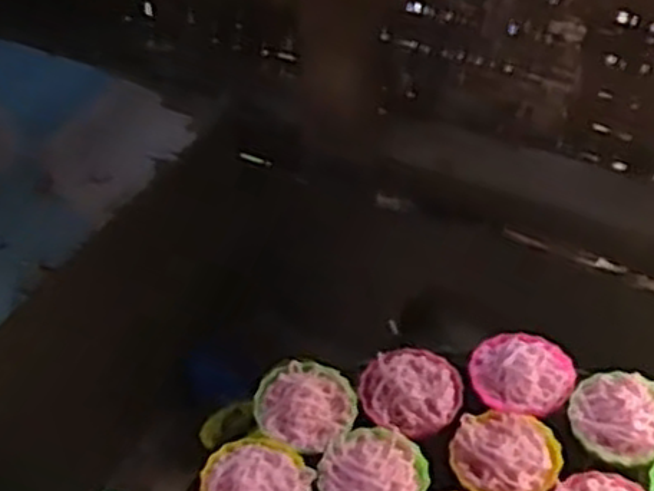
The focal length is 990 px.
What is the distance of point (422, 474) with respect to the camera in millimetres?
566

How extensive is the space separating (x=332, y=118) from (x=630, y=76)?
26.2 centimetres

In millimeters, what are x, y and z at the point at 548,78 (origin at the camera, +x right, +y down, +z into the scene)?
(202, -152, 916)

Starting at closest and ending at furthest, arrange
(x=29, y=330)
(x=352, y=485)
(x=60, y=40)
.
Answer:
(x=352, y=485) → (x=29, y=330) → (x=60, y=40)

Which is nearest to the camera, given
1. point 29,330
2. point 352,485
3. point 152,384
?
point 352,485

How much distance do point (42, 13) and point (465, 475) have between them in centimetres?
76.5

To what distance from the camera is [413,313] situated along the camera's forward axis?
88.6 centimetres

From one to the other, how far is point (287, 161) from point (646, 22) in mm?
325

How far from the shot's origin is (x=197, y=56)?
1.072 m

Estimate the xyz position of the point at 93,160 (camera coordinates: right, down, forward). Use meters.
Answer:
(-0.180, -0.066, 0.762)

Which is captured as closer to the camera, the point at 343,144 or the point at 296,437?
the point at 296,437

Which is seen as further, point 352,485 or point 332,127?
point 332,127

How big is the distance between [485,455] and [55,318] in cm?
31.1

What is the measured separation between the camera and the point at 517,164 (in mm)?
952

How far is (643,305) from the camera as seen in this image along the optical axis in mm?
974

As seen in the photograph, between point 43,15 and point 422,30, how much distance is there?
0.428 metres

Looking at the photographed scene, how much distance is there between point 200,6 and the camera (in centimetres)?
104.3

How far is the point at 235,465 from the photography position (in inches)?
22.04

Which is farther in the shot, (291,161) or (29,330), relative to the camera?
(291,161)

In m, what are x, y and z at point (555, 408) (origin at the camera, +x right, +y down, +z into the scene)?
(0.138, 0.098, 0.598)

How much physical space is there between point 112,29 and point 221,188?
12.62 inches

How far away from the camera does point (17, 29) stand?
1.092 m

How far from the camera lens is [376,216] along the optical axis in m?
0.945
